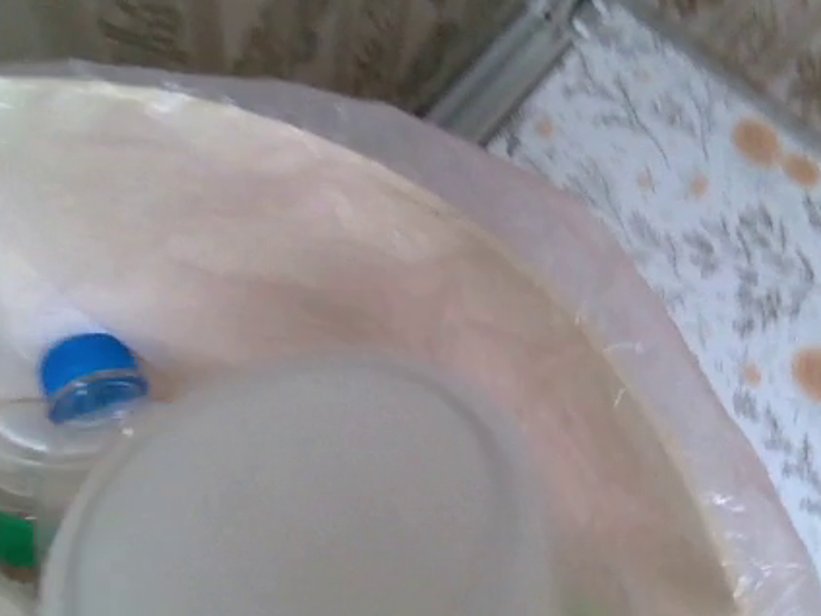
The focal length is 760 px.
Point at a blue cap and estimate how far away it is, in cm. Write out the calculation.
Pixel: (76, 359)
Edge pixels: (38, 368), (137, 360)
Apparent size = √((137 − 38)² + (368 − 360)²) = 99 px
Actual size ≈ 3.1 cm
Depth = focal length × actual size / apparent size = 760 × 3.1 / 99 = 23.8 cm
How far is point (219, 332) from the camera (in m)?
0.232
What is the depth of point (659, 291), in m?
0.508
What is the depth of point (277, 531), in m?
0.082
